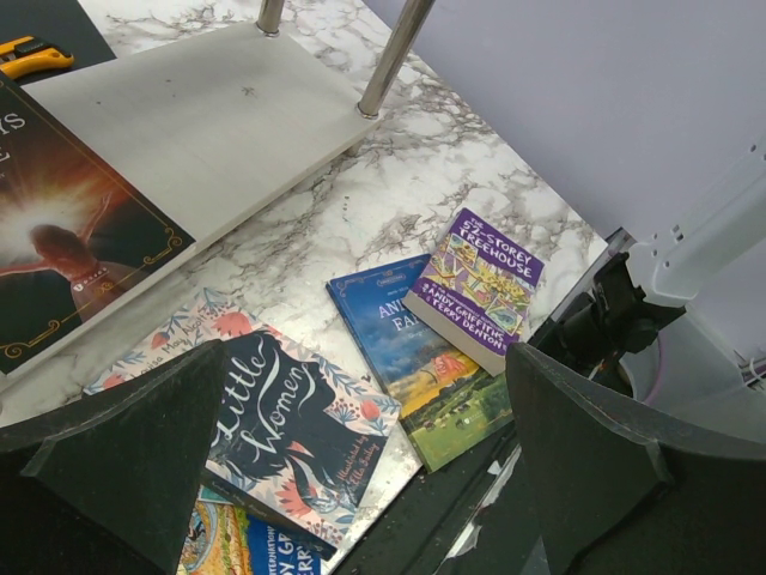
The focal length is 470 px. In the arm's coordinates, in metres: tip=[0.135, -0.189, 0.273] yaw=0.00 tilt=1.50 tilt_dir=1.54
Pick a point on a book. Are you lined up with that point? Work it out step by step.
Book: at (453, 401)
Going straight down, the gripper lands at: (249, 492)
Error right in the picture ≈ 0.191 m
Error up in the picture ≈ 0.114 m
Picture right, in the arm's axes = (cos(yaw), sin(yaw)) = (cos(0.00), sin(0.00)) = (1.000, 0.000)
Picture up, in the arm's axes = (-sin(yaw), cos(yaw)) = (0.000, 1.000)
Move = error right × picture right + error up × picture up = 0.191 × (1.000, 0.000) + 0.114 × (0.000, 1.000) = (0.191, 0.114) m
New position = tip + move = (0.135, -0.189) + (0.191, 0.114) = (0.326, -0.075) m
Distance to move = √(0.191² + 0.114²) = 0.222 m
Lined up (within 0.02 m)? 0.222 ≥ 0.02, so no
